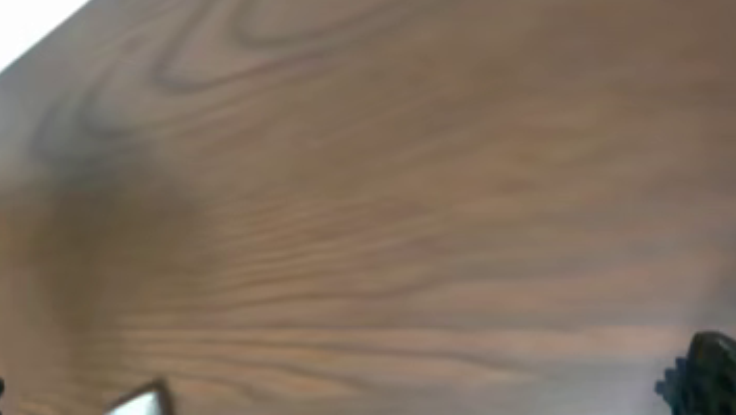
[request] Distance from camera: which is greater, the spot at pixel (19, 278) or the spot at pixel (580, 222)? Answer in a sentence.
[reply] Of the spot at pixel (19, 278) and the spot at pixel (580, 222), the one with the larger depth is the spot at pixel (19, 278).
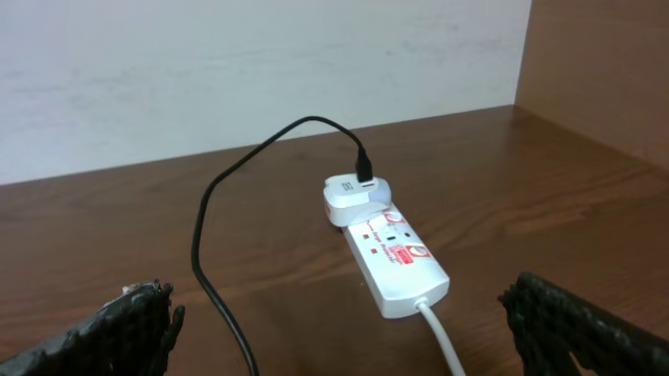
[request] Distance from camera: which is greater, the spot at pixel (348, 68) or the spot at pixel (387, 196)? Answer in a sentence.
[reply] Of the spot at pixel (348, 68) and the spot at pixel (387, 196), the one with the larger depth is the spot at pixel (348, 68).
